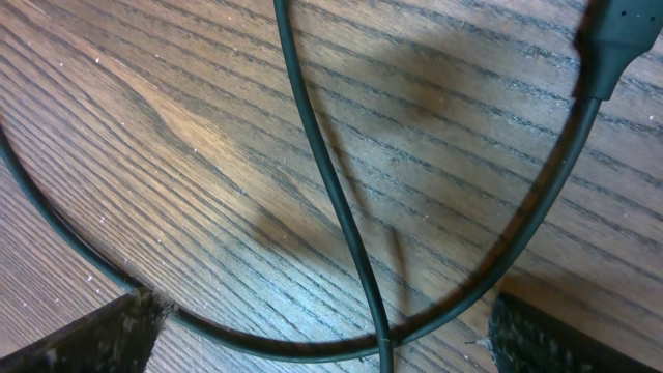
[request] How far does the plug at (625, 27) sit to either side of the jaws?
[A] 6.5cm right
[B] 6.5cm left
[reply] [A] 6.5cm right
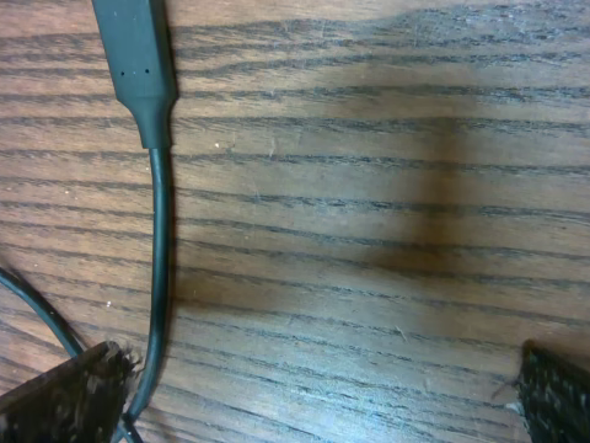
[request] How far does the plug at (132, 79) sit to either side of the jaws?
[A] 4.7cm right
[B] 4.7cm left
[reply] [B] 4.7cm left
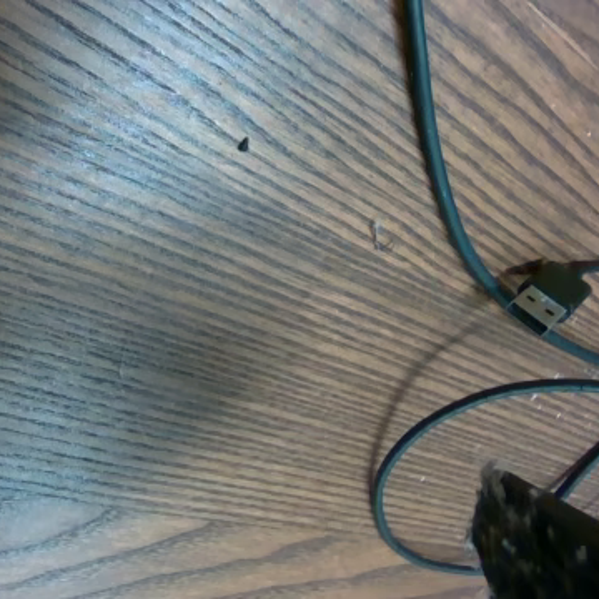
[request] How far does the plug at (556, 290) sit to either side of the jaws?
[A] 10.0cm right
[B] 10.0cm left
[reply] [A] 10.0cm right
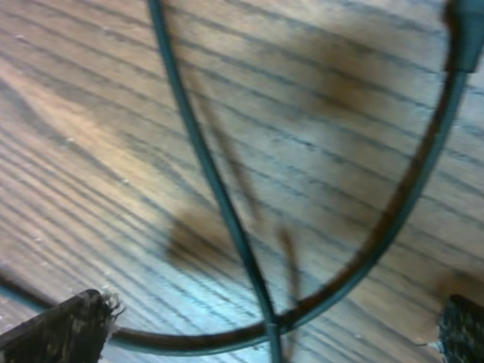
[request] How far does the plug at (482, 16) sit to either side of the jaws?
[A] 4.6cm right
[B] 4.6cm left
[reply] [A] 4.6cm right
